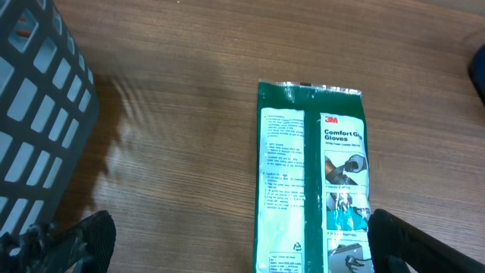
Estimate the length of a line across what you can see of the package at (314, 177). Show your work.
Physical size ≈ 12.4 cm
Opposite edges: (258, 177), (368, 177)
Size in pixels = 368 - 258 = 110 px
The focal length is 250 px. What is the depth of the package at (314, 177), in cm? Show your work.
Depth = focal length · physical size / size in pixels = 250 · 12.4 / 110 = 28.2 cm
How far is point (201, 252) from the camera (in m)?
0.25
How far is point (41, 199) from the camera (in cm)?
19.9
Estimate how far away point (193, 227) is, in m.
0.25
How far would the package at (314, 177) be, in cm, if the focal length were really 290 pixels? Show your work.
Depth = focal length · physical size / size in pixels = 290 · 12.4 / 110 = 32.7 cm
